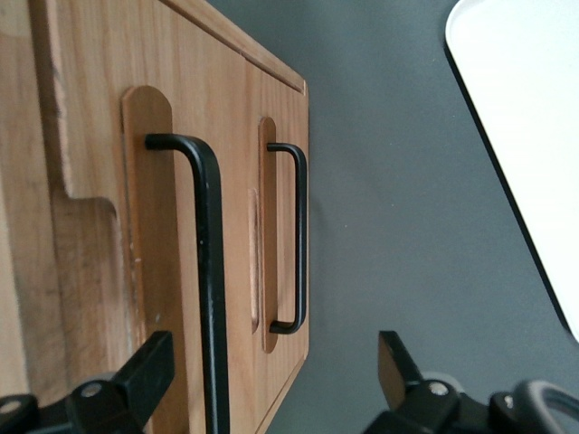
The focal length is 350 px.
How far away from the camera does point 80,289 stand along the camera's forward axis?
0.128 m

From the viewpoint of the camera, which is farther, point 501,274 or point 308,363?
point 308,363

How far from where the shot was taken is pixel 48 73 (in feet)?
0.371

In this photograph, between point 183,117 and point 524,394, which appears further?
point 183,117

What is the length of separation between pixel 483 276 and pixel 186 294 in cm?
32.5

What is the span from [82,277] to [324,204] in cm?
31.6

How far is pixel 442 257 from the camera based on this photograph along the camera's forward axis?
1.264 feet

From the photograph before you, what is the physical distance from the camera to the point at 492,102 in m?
0.346

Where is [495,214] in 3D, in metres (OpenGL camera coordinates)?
(0.211, 0.003, -0.361)

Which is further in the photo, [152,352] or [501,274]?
[501,274]

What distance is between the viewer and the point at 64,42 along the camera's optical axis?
4.60 inches

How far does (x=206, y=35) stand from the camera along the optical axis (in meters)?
0.201

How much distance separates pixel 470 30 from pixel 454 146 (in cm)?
11.3

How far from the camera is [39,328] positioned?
0.115m

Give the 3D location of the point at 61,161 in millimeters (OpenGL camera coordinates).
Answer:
(-79, 19, -118)

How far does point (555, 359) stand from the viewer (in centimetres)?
36.4

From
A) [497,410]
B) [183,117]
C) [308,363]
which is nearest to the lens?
[497,410]

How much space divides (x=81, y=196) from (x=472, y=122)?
14.13 inches

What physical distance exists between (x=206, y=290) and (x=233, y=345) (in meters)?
0.113

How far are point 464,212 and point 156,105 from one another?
32.8cm

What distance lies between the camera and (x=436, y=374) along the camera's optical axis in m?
0.389

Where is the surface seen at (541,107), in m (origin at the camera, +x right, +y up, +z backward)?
(0.239, 0.107, -0.333)

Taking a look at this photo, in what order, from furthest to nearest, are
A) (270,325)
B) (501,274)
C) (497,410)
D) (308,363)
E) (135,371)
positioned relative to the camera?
(308,363)
(501,274)
(270,325)
(135,371)
(497,410)
